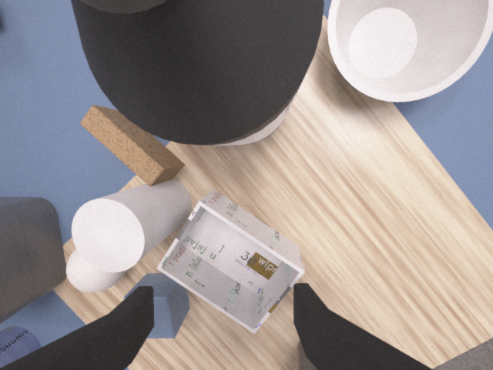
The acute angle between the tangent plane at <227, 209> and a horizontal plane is 90 deg.
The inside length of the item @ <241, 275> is 2.9 in.
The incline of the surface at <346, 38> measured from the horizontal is 58 deg.
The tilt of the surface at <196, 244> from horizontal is 0 deg.
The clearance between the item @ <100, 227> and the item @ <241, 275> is 0.2 in.
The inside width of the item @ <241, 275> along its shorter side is 2.0 in.
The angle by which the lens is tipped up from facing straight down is 12 deg.
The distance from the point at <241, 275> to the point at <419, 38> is 7.9 in.
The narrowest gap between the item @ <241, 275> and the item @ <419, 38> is 4.0 in.
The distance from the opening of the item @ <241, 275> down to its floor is 1.4 in.
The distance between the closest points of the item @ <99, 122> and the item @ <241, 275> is 1.1 in.
